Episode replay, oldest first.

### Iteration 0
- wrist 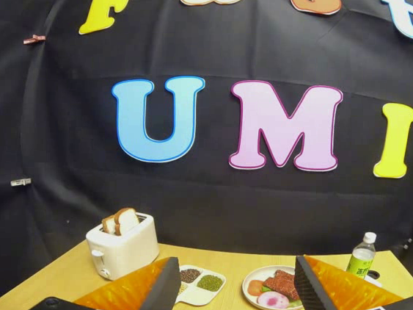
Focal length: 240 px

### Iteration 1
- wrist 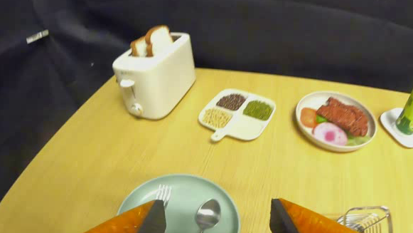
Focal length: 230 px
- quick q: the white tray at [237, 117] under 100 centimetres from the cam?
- Yes.
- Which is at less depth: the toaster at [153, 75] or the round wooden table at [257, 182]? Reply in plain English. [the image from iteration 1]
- Going with the round wooden table.
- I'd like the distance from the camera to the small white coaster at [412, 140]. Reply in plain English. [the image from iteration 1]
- The camera is 40 centimetres from the small white coaster at [412, 140].
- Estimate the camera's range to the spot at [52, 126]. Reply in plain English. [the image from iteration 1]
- That's 90 centimetres.
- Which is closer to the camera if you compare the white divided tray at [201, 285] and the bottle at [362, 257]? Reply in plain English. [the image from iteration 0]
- The closer one is the bottle.
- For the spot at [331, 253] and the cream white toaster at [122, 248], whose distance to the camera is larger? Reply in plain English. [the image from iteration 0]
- The spot at [331, 253] is deeper.
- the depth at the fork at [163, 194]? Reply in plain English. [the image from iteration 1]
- 40 centimetres or so.
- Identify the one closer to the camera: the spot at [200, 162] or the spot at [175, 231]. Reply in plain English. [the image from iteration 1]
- the spot at [175, 231]
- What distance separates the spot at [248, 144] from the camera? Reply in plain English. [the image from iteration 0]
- The spot at [248, 144] sits about 75 centimetres away.
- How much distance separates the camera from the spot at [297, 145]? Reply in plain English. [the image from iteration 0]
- 73 centimetres from the camera.
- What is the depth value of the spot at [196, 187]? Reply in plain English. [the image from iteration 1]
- 40 centimetres.
